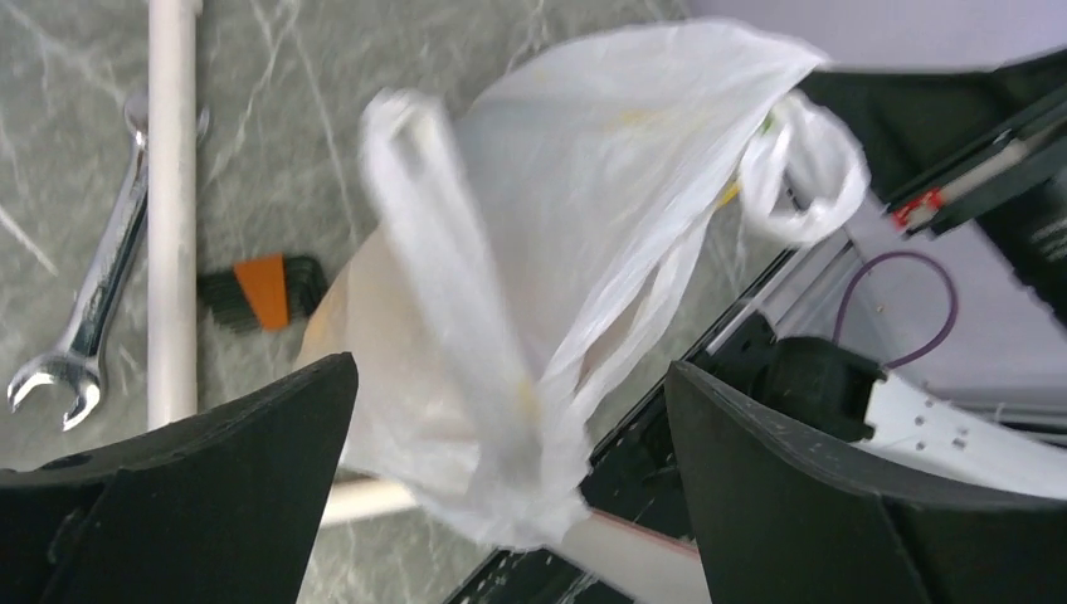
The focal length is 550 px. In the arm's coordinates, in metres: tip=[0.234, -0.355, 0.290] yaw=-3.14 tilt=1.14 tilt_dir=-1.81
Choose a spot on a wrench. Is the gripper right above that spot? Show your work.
Wrench: at (101, 303)
Going straight down, the gripper lands at: (393, 386)
Error right in the image ≈ -0.152 m
Error up in the image ≈ 0.049 m
Image right, in the arm's axes = (cos(yaw), sin(yaw)) = (cos(-3.14), sin(-3.14)) = (-1.000, -0.002)
Image up, in the arm's axes = (-sin(yaw), cos(yaw)) = (0.002, -1.000)
Move = error right × image right + error up × image up = -0.152 × (-1.000, -0.002) + 0.049 × (0.002, -1.000) = (0.152, -0.049) m
New position = tip + move = (0.234, -0.355) + (0.152, -0.049) = (0.386, -0.404) m
Distance to move = √(0.152² + (-0.049)²) = 0.160 m
Lined up (within 0.02 m)? 0.160 ≥ 0.02, so no
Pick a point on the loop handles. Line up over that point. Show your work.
Loop handles: at (805, 176)
Going straight down, the gripper lands at: (393, 386)
Error right in the image ≈ 0.148 m
Error up in the image ≈ 0.093 m
Image right, in the arm's axes = (cos(yaw), sin(yaw)) = (cos(-3.14), sin(-3.14)) = (-1.000, -0.002)
Image up, in the arm's axes = (-sin(yaw), cos(yaw)) = (0.002, -1.000)
Move = error right × image right + error up × image up = 0.148 × (-1.000, -0.002) + 0.093 × (0.002, -1.000) = (-0.148, -0.093) m
New position = tip + move = (0.234, -0.355) + (-0.148, -0.093) = (0.086, -0.448) m
Distance to move = √((-0.148)² + (-0.093)²) = 0.175 m
Lined up before moving (within 0.02 m)? 0.175 ≥ 0.02, so no
